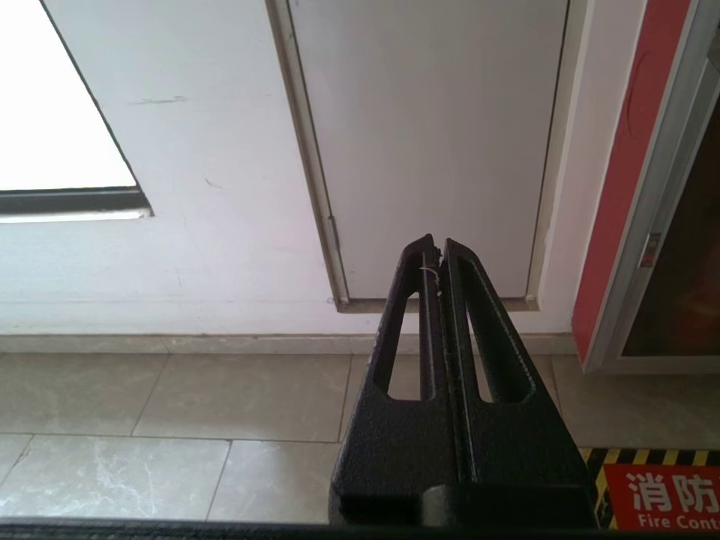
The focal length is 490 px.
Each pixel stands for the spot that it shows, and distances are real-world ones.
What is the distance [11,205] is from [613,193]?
148.5 cm

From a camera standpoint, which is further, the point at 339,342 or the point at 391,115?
the point at 339,342

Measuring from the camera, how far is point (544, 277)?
1251mm

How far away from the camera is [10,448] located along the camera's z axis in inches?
56.89

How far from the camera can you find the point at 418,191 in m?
1.16

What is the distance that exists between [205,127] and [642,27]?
0.87 m

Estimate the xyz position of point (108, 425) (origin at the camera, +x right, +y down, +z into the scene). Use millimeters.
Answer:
(-726, 450, 1457)

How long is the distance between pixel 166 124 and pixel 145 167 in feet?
0.45

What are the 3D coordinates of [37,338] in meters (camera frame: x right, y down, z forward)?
(-1.050, 0.224, 1.657)

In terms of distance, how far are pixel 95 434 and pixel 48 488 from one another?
6.43 inches

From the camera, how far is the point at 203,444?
137.5 centimetres

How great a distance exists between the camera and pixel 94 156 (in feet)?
4.08

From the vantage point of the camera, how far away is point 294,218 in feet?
3.97

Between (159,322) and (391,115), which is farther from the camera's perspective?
(159,322)

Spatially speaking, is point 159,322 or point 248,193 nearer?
point 248,193

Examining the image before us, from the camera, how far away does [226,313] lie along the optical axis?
4.865ft

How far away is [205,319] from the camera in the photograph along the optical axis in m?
1.51

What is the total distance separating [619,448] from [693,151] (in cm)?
77.9

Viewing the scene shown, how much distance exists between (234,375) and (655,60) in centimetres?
132.6

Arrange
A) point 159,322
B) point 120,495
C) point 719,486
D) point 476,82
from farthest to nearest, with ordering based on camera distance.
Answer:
point 159,322, point 120,495, point 719,486, point 476,82

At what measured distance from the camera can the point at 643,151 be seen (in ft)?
2.70

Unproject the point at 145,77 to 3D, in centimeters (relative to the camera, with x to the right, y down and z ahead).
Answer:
(-43.0, -38.7, 101.1)

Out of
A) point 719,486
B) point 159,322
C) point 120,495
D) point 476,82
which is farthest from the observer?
point 159,322
